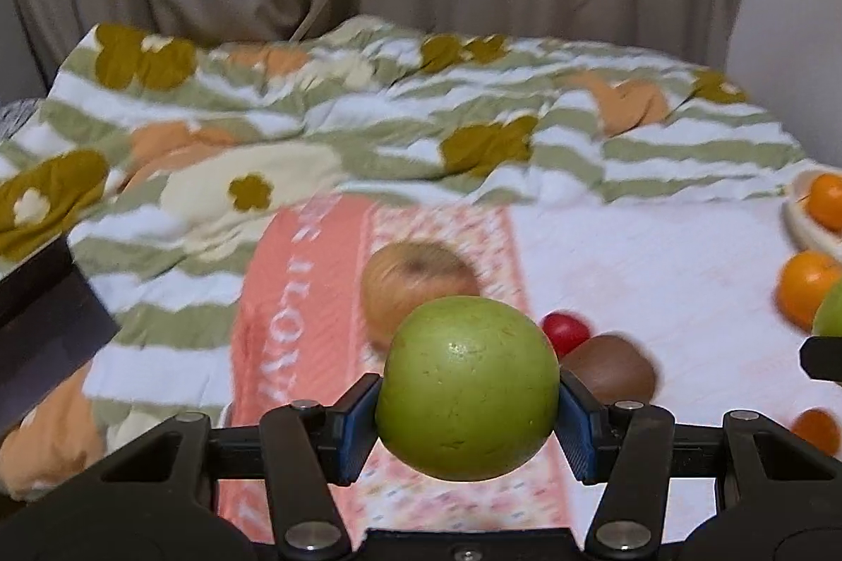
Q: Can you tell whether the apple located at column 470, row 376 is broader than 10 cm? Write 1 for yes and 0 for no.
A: 0
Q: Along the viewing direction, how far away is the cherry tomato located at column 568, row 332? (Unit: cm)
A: 31.0
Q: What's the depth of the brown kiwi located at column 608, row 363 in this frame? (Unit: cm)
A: 27.5
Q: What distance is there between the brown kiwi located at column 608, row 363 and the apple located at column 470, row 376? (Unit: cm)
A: 17.5
